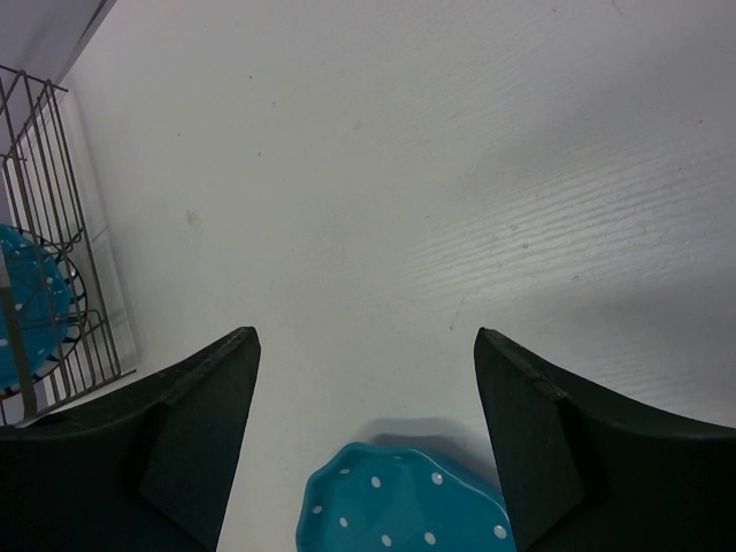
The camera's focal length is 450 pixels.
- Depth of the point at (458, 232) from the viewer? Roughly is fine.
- 26 cm
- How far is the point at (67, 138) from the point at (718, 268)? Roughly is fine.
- 67 cm
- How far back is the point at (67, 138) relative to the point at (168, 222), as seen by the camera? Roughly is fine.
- 13 cm
